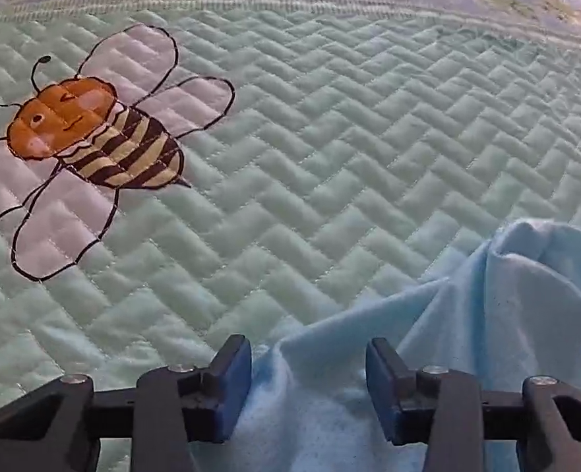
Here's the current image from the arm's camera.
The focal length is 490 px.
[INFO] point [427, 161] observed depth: 23.8 cm
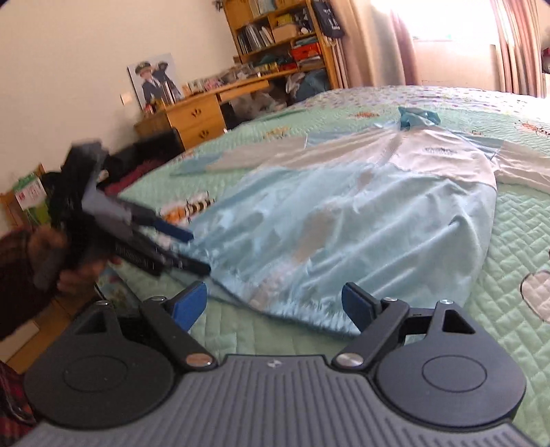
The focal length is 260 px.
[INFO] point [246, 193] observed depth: 41.8 cm
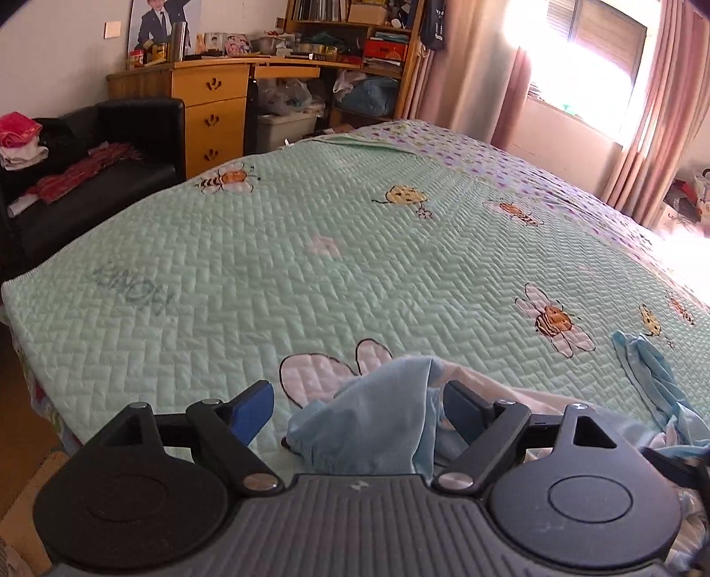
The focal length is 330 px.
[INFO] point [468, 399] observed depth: 11.9 cm
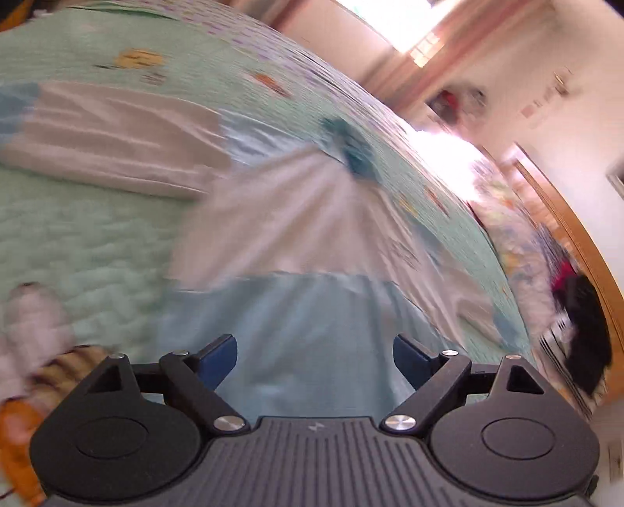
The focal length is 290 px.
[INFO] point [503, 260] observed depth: 100.2 cm
